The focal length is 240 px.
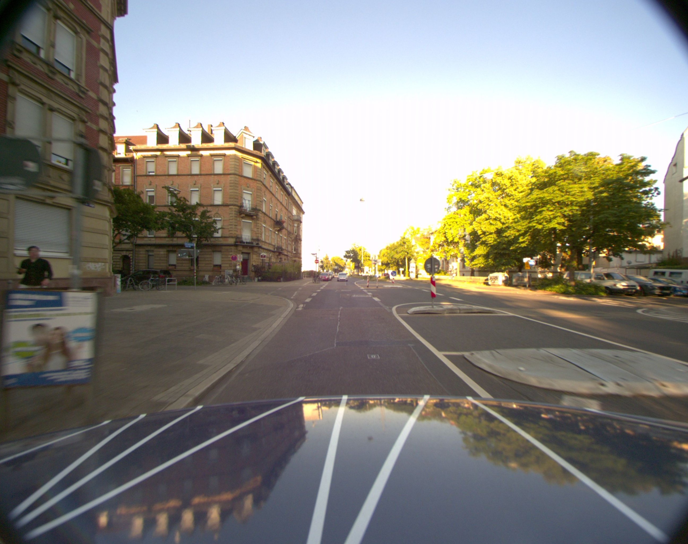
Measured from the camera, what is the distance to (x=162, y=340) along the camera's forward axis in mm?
5277

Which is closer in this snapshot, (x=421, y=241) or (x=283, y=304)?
(x=283, y=304)

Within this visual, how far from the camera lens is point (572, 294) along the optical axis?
62.2 feet

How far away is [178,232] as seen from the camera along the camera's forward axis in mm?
28506

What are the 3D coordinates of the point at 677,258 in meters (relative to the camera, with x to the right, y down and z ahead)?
(43.83, -2.15, 31.88)

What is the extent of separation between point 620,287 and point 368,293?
19281mm

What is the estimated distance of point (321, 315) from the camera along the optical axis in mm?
9051

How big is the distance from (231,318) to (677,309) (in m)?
19.4

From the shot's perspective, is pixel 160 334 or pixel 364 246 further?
pixel 364 246

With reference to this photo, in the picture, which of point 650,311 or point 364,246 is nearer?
point 650,311

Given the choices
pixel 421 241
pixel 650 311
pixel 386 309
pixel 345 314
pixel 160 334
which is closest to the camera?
pixel 160 334

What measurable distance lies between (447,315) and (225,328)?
278 inches

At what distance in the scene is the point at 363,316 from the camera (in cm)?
863

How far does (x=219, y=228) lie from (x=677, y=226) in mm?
57758

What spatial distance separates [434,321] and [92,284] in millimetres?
13831

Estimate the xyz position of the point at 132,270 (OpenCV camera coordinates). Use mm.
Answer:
(-25503, -493, 28910)

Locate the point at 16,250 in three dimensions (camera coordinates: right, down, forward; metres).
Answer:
(-11.22, -0.84, 8.25)

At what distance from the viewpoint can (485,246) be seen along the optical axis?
3275 cm

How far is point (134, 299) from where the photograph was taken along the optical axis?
1127 cm

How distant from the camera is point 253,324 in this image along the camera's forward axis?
7.38 metres

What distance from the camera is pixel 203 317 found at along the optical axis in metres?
7.81

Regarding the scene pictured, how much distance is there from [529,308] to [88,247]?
18850 millimetres

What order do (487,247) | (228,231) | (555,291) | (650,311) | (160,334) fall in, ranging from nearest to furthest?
(160,334) → (650,311) → (555,291) → (228,231) → (487,247)
